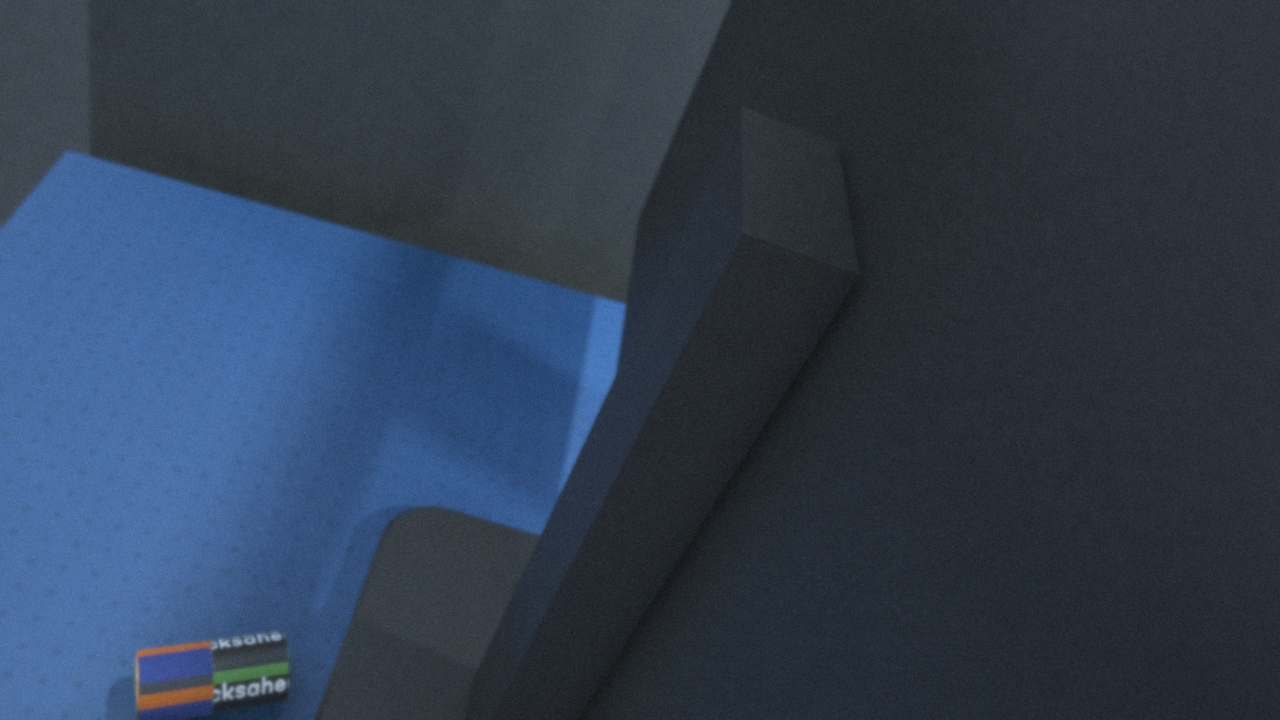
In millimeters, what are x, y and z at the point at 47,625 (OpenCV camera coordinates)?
(-222, 99, 363)

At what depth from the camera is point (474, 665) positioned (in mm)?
401

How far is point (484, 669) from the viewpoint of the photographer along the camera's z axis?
14.53 inches

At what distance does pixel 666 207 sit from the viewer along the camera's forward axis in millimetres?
480

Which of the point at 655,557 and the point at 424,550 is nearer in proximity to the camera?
the point at 655,557

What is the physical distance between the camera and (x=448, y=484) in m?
0.477

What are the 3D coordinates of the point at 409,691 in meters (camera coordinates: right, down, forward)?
(-0.091, 0.131, 0.383)

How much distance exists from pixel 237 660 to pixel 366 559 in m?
0.085

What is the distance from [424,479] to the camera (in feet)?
1.554

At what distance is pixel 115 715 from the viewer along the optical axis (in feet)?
1.146

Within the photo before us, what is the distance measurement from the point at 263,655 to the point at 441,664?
0.234ft

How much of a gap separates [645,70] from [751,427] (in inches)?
16.38

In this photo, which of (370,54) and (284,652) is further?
(370,54)

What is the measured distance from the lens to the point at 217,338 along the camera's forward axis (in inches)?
19.37

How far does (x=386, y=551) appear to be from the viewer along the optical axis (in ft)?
1.396

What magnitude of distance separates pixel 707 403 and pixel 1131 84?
0.370 feet

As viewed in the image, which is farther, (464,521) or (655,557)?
(464,521)

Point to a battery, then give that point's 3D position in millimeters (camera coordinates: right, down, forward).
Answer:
(211, 677), at (-153, 113, 346)
